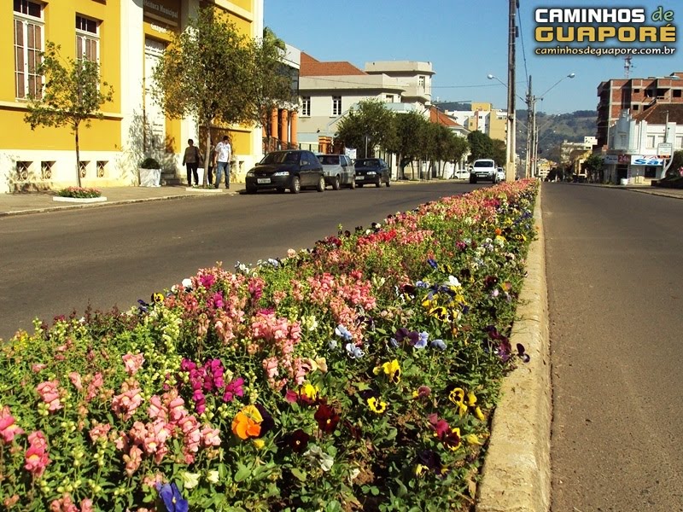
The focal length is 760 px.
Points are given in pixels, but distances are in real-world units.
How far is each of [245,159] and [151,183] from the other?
11109 millimetres

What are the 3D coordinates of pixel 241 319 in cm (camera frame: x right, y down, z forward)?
(-47, 30, 358)

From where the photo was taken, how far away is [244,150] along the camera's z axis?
38188 millimetres

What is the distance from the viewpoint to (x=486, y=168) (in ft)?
179

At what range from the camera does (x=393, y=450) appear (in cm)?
310

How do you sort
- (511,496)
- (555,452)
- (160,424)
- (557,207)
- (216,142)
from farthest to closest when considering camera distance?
(216,142)
(557,207)
(555,452)
(511,496)
(160,424)

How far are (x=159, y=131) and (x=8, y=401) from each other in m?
28.7

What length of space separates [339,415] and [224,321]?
2.49 ft

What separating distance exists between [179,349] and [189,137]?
29.3 metres

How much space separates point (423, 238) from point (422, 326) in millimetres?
3305

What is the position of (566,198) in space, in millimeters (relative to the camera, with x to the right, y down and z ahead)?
(9402, -2409, 31953)

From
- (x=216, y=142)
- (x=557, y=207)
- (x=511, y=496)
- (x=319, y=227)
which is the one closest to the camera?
(x=511, y=496)

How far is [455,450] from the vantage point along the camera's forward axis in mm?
2898

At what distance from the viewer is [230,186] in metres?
30.3

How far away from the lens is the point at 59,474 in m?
2.17

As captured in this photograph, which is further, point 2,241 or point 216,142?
point 216,142

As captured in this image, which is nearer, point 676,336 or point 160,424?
point 160,424

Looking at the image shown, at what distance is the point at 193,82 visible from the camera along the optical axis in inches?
990

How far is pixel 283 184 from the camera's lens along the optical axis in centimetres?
2659

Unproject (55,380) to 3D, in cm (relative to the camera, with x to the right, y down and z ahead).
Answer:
(-101, 44, 271)

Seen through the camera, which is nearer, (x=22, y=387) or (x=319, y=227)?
(x=22, y=387)

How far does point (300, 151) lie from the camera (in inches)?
1121

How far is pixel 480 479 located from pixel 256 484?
3.15 feet
